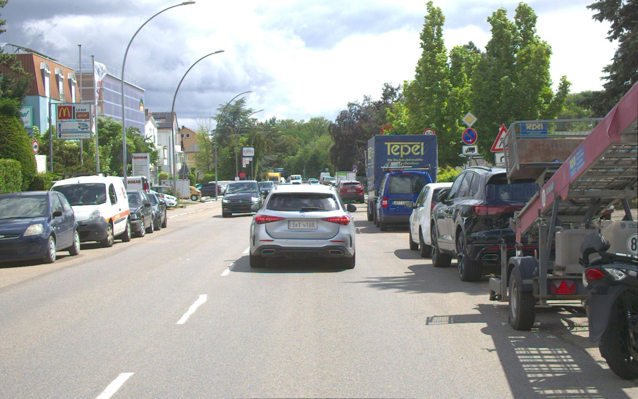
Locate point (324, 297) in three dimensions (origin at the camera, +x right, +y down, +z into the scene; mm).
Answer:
(94, 1321, 14841)

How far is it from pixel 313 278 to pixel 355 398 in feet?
31.8

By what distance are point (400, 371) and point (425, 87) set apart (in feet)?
168

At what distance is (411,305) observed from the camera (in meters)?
14.1

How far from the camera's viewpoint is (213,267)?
19.8 m

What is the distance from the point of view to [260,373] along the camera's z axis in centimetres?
914

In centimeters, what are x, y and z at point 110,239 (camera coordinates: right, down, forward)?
(-504, 106, 2787)

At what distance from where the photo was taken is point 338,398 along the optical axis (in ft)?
26.7

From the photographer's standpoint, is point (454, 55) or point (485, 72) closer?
point (485, 72)

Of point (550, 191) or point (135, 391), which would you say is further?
point (550, 191)

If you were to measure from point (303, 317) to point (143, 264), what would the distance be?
350 inches

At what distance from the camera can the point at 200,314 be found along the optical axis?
42.4ft

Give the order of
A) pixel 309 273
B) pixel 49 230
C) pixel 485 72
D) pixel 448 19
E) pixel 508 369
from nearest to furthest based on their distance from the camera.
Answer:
pixel 508 369 → pixel 309 273 → pixel 49 230 → pixel 485 72 → pixel 448 19

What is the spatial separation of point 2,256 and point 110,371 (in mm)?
13481

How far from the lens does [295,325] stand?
12076 mm

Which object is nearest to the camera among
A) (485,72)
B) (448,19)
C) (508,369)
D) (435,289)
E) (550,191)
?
(508,369)

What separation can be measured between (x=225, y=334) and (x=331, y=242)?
711 cm

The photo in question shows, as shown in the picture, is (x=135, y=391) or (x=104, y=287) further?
(x=104, y=287)

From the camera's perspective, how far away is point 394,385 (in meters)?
8.55

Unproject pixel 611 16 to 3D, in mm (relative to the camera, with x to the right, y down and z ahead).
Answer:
(4933, -2973, 19026)

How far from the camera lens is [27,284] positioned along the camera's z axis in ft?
56.7

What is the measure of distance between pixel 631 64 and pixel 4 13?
20428 millimetres

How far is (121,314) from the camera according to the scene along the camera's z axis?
1305 centimetres
